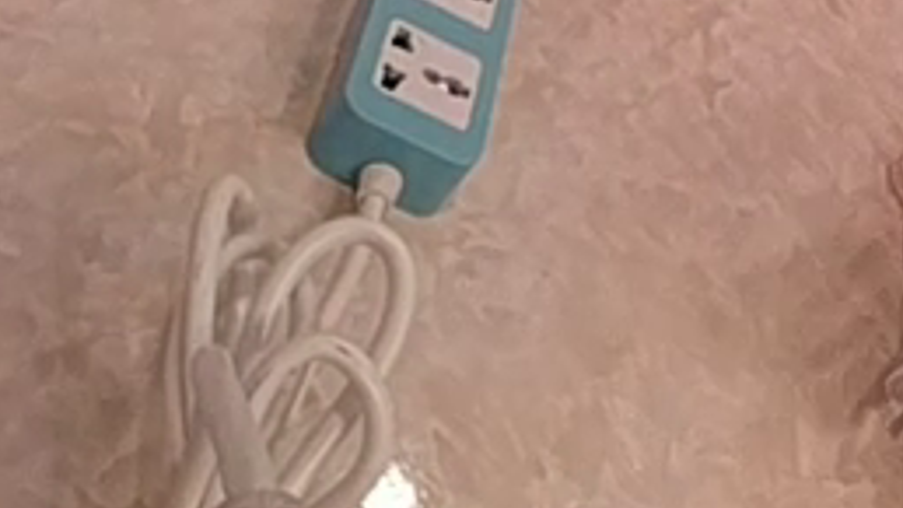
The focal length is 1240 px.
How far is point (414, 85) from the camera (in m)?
0.385
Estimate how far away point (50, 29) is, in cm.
37.6
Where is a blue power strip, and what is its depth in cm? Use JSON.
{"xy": [421, 71], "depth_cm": 38.9}
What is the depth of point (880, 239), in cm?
50.6
